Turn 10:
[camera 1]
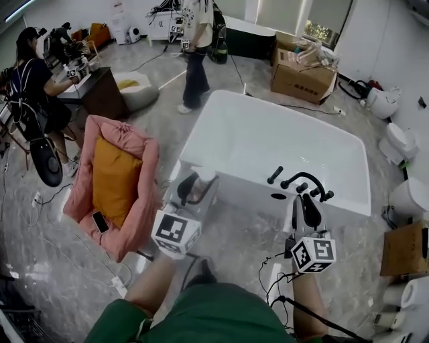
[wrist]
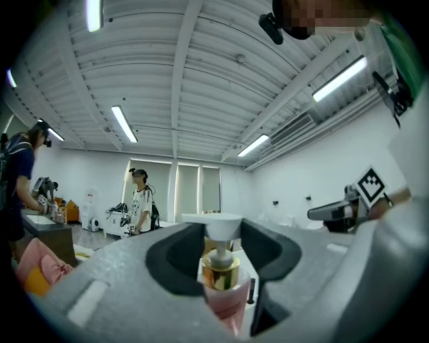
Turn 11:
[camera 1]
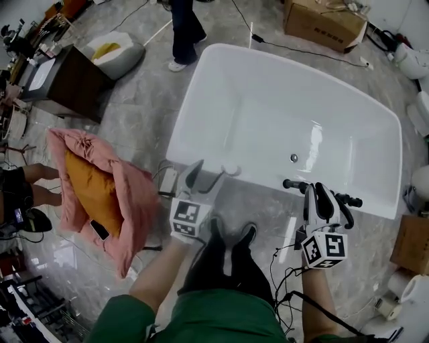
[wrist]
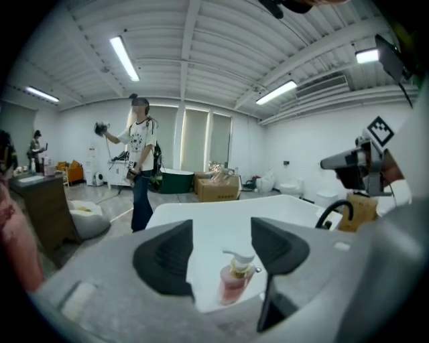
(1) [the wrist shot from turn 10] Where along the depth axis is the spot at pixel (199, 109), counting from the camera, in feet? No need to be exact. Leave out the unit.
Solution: 6
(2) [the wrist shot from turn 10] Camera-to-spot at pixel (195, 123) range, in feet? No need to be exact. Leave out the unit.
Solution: 7
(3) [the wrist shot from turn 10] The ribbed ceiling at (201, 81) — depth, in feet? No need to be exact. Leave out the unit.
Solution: 4
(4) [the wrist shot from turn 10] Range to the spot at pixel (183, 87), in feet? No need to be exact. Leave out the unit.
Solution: 4
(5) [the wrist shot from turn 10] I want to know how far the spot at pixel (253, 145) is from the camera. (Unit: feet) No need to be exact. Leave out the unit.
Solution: 8
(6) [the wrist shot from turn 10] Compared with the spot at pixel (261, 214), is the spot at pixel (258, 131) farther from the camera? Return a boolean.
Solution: false
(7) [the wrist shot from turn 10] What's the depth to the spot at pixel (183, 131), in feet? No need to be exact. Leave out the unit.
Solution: 7
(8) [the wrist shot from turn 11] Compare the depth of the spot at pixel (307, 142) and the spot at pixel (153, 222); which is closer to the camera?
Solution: spot at pixel (153, 222)
